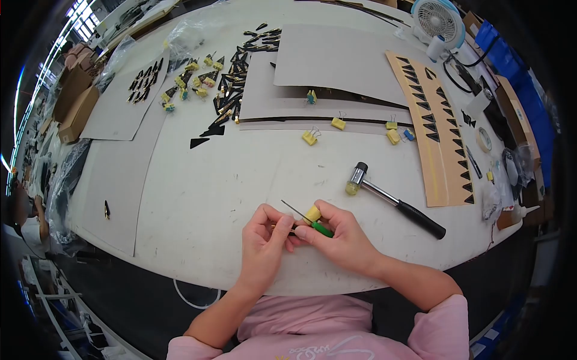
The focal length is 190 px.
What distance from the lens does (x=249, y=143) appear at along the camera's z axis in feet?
1.16

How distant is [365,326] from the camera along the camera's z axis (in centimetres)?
28.5

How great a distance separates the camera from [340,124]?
13.40 inches

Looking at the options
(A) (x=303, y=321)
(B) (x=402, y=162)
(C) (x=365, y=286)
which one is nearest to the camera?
(C) (x=365, y=286)

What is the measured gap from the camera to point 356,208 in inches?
11.93

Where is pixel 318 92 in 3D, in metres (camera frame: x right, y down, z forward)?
(0.073, -0.187, 0.354)

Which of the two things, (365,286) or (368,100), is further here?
(368,100)

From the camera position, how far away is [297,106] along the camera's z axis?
354 mm

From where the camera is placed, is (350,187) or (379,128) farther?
(379,128)

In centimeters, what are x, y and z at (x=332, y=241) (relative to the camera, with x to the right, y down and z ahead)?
(6.2, 7.6, 22.0)

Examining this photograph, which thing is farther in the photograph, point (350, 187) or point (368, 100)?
point (368, 100)

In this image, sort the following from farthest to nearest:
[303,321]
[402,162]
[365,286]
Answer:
[402,162], [303,321], [365,286]

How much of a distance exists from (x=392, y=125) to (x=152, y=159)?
55.4 cm

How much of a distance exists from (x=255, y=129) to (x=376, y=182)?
0.26m

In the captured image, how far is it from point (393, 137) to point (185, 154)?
0.44m

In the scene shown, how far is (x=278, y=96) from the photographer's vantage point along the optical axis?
38.3 centimetres

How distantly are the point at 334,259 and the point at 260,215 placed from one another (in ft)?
0.38

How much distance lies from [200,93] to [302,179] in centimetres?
32.2

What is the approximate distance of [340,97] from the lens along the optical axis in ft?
1.17

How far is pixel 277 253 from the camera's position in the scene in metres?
0.22

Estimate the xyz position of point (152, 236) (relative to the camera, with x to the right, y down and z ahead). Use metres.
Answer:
(-0.278, 0.116, 0.307)

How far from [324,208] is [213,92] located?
0.38m

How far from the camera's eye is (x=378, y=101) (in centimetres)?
34.1
